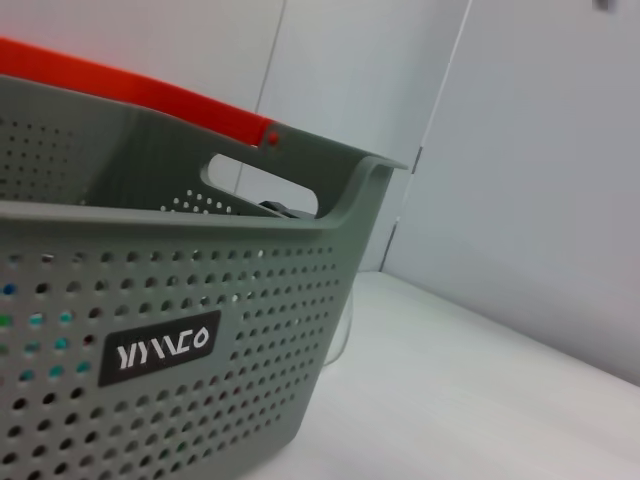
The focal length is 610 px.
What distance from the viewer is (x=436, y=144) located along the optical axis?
92.6 centimetres

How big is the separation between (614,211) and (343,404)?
523mm

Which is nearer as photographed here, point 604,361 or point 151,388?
point 151,388

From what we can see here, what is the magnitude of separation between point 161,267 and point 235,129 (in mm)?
254

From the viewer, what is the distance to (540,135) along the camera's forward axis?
85.0cm

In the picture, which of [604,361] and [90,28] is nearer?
[90,28]

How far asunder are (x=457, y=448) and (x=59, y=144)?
0.374 meters

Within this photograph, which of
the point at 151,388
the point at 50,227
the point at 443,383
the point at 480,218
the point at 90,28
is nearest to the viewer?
the point at 50,227

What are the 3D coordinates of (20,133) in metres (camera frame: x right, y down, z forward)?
(-0.203, -0.077, 0.425)

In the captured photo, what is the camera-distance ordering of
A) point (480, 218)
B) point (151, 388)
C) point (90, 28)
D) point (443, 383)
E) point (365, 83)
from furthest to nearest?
point (480, 218) > point (365, 83) > point (443, 383) > point (90, 28) > point (151, 388)

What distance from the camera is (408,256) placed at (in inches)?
37.72

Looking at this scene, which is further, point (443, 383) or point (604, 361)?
point (604, 361)

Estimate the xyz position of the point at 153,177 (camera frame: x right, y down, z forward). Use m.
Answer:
(-0.129, -0.054, 0.492)

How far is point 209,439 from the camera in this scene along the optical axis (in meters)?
0.296

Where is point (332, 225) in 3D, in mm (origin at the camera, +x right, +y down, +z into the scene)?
(9, -9, 302)

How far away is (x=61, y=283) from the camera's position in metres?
0.196

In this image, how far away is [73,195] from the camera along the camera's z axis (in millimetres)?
472

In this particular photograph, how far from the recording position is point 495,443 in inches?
19.59

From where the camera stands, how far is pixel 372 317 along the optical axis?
2.394ft

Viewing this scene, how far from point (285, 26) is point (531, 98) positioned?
0.412 meters

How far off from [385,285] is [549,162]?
0.285 m

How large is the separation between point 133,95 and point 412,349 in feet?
1.256

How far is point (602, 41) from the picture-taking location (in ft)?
2.646
